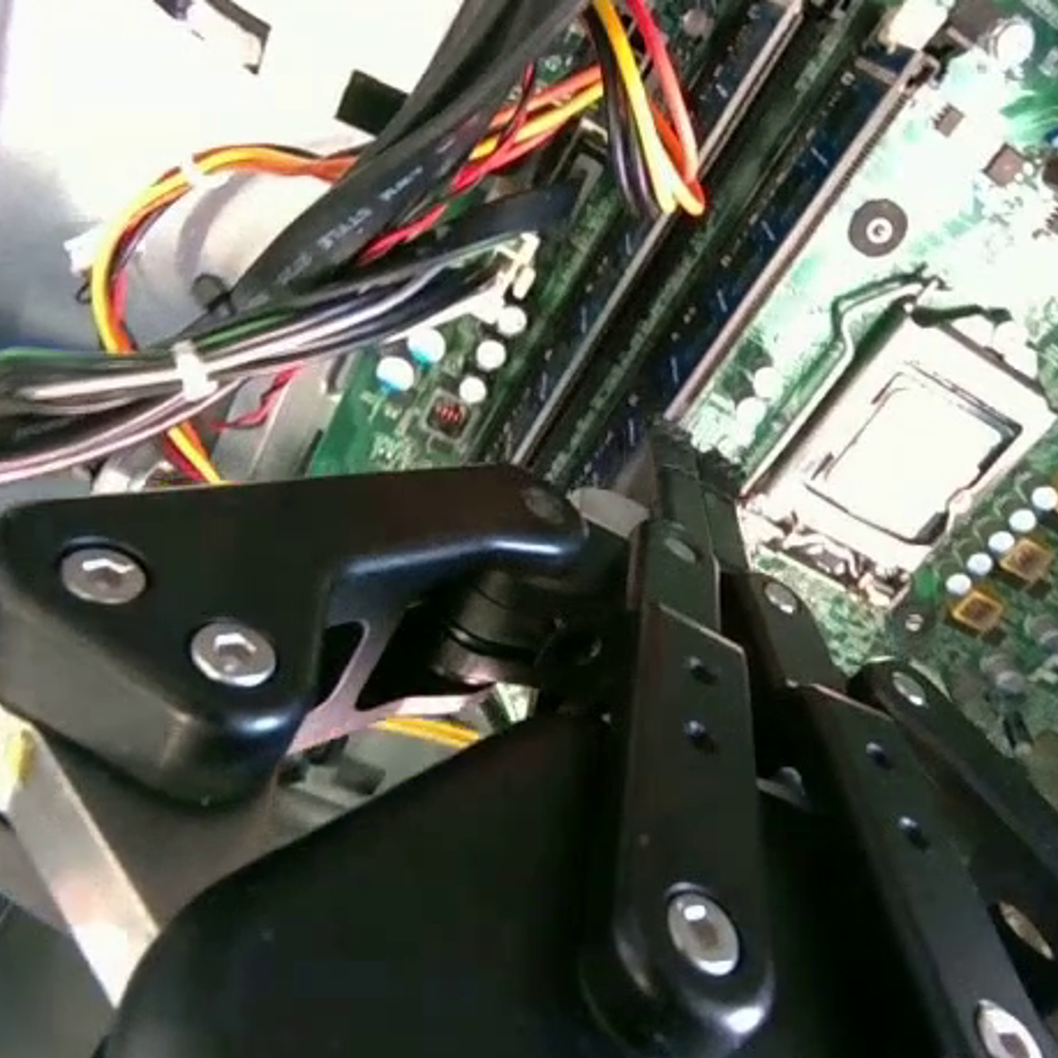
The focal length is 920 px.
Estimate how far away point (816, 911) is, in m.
0.079
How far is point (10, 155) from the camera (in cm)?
19.5
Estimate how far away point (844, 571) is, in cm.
23.0
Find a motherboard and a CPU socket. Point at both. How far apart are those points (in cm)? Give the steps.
Motherboard: at (1001, 322), depth ≈ 19.5 cm
CPU socket: at (927, 416), depth ≈ 20.4 cm
Difference in the image plane ≈ 2.3 cm
Depth difference = 20.4 - 19.5 = 0.9 cm
Straight-line distance = √(difference in the image plane² + depth difference²) = √(2.3² + 0.9²) = 2.5 cm
